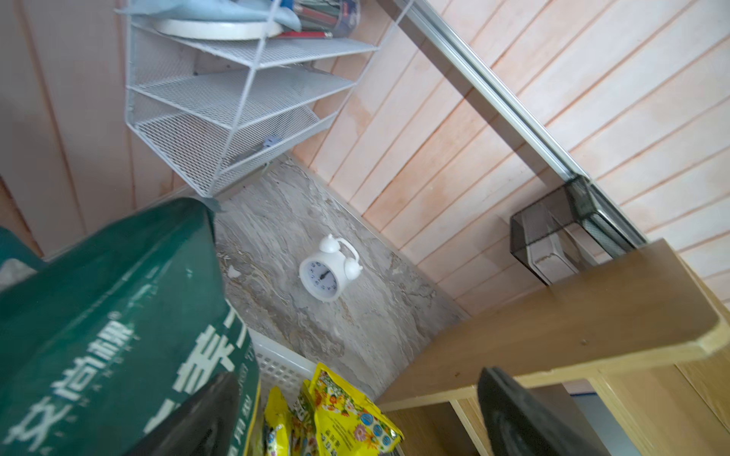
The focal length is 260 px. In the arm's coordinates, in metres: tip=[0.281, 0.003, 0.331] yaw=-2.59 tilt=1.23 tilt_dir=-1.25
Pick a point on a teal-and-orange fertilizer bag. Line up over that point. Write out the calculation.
Teal-and-orange fertilizer bag: at (120, 326)
Going straight down, the gripper lands at: (216, 432)
Offset right in the image ≈ -0.084 m
Offset up in the image ≈ 0.016 m
Image right, in the arm's axes = (cos(yaw), sin(yaw)) = (cos(-2.59), sin(-2.59)) = (-0.852, -0.524)
Image up, in the arm's axes = (-sin(yaw), cos(yaw)) = (0.524, -0.852)
Move = offset right × image right + offset up × image up = -0.084 × (-0.852, -0.524) + 0.016 × (0.524, -0.852) = (0.080, 0.030) m
Target = tip + move = (0.281, 0.003) + (0.080, 0.030) = (0.361, 0.033) m
Distance to move = √(0.080² + 0.030²) = 0.085 m
Already lined up (within 0.02 m)? 0.085 ≥ 0.02, so no
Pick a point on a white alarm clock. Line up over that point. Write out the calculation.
White alarm clock: at (328, 271)
Going straight down, the gripper lands at: (216, 432)
Offset right in the image ≈ 0.097 m
Offset up in the image ≈ 0.206 m
Image right, in the arm's axes = (cos(yaw), sin(yaw)) = (cos(-2.59), sin(-2.59)) = (-0.852, -0.524)
Image up, in the arm's axes = (-sin(yaw), cos(yaw)) = (0.524, -0.852)
Move = offset right × image right + offset up × image up = 0.097 × (-0.852, -0.524) + 0.206 × (0.524, -0.852) = (0.025, -0.226) m
Target = tip + move = (0.281, 0.003) + (0.025, -0.226) = (0.306, -0.223) m
Distance to move = √(0.025² + (-0.226)²) = 0.227 m
Already lined up (within 0.02 m)? 0.227 ≥ 0.02, so no
